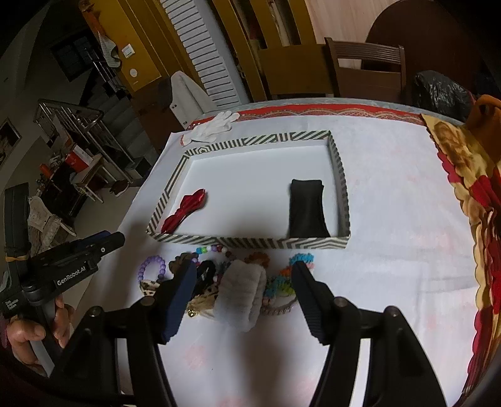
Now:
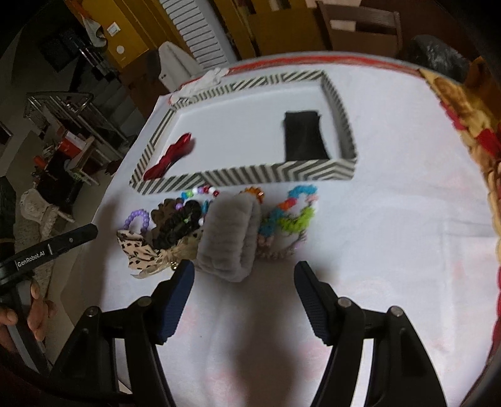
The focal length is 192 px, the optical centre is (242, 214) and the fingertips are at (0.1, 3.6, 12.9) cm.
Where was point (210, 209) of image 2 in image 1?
[224, 275]
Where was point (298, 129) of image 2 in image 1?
[303, 201]
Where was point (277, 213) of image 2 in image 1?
[280, 279]
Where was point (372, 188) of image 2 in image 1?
[361, 256]
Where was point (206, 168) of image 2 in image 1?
[221, 235]
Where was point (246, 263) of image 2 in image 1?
[253, 317]
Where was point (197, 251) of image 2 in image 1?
[211, 304]
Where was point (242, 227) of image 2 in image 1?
[251, 293]
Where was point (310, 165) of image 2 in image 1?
[310, 241]
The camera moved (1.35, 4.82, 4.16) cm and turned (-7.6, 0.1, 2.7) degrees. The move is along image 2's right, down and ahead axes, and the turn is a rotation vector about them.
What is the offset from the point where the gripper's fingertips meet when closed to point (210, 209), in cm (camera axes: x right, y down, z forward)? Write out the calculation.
Match in image 1: (224, 275)
Lens distortion: small
With the camera's turn undone = (224, 275) rotated by (7.6, -0.1, -2.7) degrees = (226, 249)
Parallax in y = 249 − 209 = 40 px
Pixels from centre = 249 − 214 = 35 px
Depth = (focal length × move down − pixels from centre × move ahead) / parallax = (192 × 4.82 − 35 × 4.16) / 40 = (925.44 − 145.6) / 40 = 779.84 / 40 = 19.5 cm
Right of the camera = (x − centre x) × depth / focal length = (210 − 242) × 19.5 / 192 = -3.2 cm
Down from the camera = (y − centre y) × depth / focal length = (209 − 214) × 19.5 / 192 = -0.5 cm
Offset = (right, down, depth) − fingertips = (-3.2, -0.5, 19.5) − (0.1, 3.6, 12.9) = (-3.3, -4.1, 6.6) cm
Would closing now pinch that exact spot? no
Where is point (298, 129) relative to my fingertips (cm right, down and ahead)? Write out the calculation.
Match in image 1: (303, 201)
Lens distortion: too large to triangulate
Depth ≈ 20.6 cm
Right of the camera ≈ 6.7 cm
Down from the camera ≈ -10.1 cm
Offset = (right, down, depth) − fingertips = (6.7, -10.1, 20.6) − (0.1, 3.6, 12.9) = (6.6, -13.7, 7.7) cm
Would closing now pinch that exact spot? no
